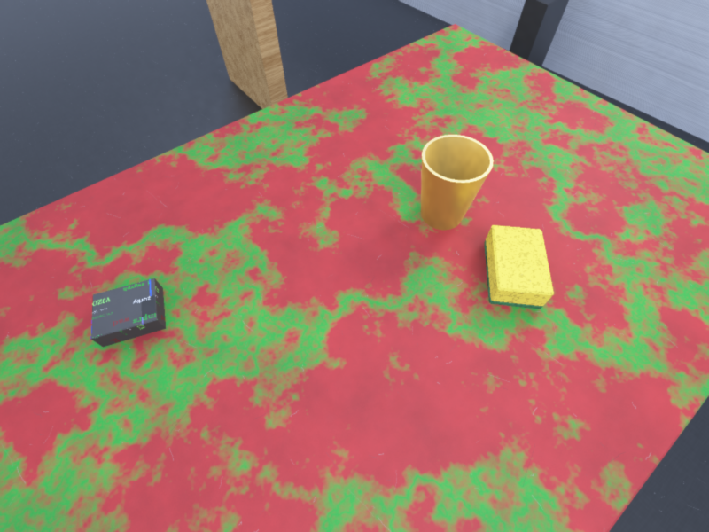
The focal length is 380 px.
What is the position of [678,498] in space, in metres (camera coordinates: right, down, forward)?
(0.943, 0.678, 1.101)

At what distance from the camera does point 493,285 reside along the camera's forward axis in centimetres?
40.0

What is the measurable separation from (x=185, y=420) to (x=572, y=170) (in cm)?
55.9

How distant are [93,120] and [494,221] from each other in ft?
7.918

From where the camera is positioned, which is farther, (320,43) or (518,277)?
(320,43)

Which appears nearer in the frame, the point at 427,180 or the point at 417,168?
the point at 427,180

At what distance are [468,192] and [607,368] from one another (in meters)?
0.221

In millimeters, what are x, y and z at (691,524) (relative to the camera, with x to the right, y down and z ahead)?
(952, 729, 1067)

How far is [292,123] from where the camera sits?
583mm

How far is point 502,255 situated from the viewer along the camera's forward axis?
40.4 cm

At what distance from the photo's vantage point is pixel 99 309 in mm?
384

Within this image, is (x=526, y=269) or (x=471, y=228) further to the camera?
(x=471, y=228)

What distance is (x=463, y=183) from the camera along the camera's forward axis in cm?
38.5

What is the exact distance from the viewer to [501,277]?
0.390 m

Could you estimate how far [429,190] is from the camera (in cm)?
41.8

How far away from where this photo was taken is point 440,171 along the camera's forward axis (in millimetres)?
458

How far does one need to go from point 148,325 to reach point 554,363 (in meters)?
0.407

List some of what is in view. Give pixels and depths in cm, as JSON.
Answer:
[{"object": "box", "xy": [128, 312], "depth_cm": 38.2}, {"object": "cup", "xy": [455, 165], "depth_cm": 45.0}, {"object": "sponge", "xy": [517, 267], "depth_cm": 39.6}]
